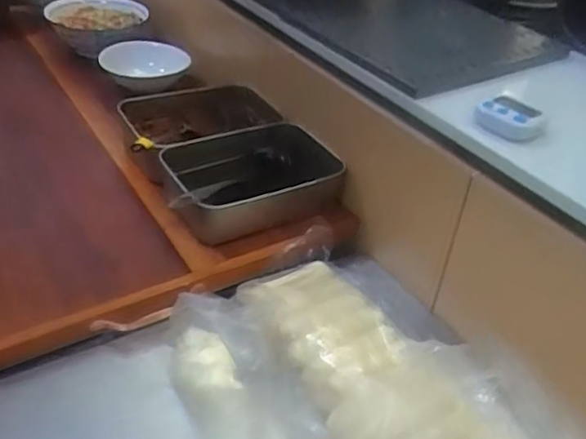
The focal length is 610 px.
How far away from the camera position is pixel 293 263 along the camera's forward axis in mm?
720

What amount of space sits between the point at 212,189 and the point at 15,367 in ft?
0.90

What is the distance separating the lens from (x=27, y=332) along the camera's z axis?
1.897 ft

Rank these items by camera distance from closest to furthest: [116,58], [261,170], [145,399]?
[145,399] < [261,170] < [116,58]

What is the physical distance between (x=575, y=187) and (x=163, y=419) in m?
0.43

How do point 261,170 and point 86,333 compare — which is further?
point 261,170

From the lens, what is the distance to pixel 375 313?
63.0cm

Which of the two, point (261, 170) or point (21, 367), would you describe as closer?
point (21, 367)

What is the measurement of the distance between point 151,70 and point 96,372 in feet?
1.95

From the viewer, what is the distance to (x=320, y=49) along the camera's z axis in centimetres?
81.1

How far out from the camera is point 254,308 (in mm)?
597

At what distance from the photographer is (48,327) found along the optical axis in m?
0.59

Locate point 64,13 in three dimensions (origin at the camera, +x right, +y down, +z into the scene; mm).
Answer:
(-414, -373, 1106)

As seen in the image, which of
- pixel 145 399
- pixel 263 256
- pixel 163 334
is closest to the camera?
pixel 145 399

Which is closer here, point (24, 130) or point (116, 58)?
point (24, 130)

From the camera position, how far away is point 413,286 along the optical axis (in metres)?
0.91

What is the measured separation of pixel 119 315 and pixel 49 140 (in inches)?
12.15

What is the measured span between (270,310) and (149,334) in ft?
0.45

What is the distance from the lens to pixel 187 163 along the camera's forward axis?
772 millimetres

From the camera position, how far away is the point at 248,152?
81.7 cm

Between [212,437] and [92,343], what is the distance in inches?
6.13

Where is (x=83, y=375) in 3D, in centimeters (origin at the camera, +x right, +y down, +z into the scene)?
(-20.2, 15.1, 59.0)

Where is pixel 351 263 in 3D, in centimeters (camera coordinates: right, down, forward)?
(7.4, 5.7, 77.6)
